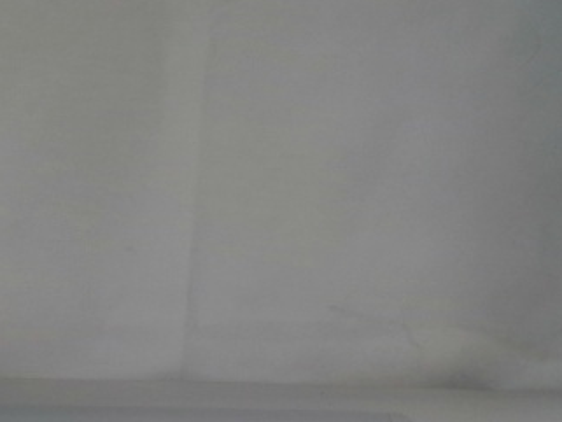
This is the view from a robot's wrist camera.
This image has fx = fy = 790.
Depth to pixel (223, 2), please. I need it in millimetres. Number only.
Answer:
473
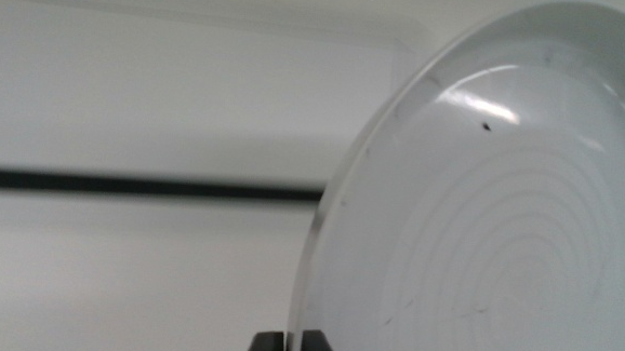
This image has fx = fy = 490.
Depth to the grey bowl at (492, 211), please. I need it in millimetres. Number only.
Answer:
137
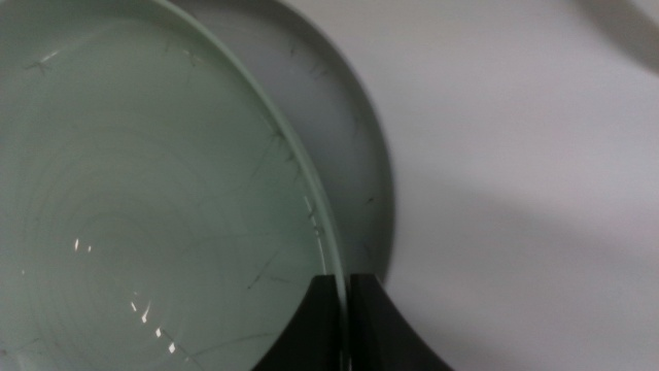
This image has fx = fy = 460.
Depth to the grey bowl at (345, 135), please. I need it in millimetres. Number only.
Answer:
184
